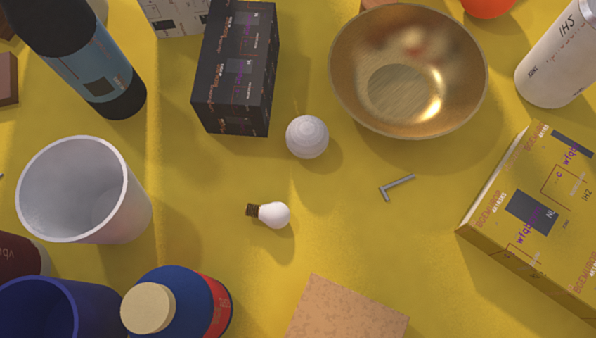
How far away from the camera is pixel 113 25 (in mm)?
488

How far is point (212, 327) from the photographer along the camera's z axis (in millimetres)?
305

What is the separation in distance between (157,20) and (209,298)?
1.039 ft

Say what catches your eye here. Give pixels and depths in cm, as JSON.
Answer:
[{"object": "hex key", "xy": [393, 184], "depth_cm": 40.7}, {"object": "box", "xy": [237, 68], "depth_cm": 38.2}, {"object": "bottle", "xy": [176, 305], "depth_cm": 26.3}, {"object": "bulb", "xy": [270, 213], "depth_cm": 37.9}]

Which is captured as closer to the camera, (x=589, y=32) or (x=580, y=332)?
(x=589, y=32)

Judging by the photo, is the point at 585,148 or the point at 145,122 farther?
the point at 145,122

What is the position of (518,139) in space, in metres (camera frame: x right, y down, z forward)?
(0.223, -0.030, 0.410)

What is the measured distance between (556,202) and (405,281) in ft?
0.50

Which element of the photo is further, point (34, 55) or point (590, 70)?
point (34, 55)

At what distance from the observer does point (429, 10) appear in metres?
0.43

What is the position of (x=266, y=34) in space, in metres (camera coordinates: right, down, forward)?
(-0.030, -0.130, 0.394)

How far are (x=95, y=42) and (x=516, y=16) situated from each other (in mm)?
456

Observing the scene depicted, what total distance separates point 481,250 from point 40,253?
41.8 centimetres

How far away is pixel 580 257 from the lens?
1.144 feet

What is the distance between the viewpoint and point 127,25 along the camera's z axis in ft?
1.60

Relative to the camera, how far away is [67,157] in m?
0.35

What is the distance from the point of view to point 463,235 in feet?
1.27

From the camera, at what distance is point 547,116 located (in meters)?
0.43
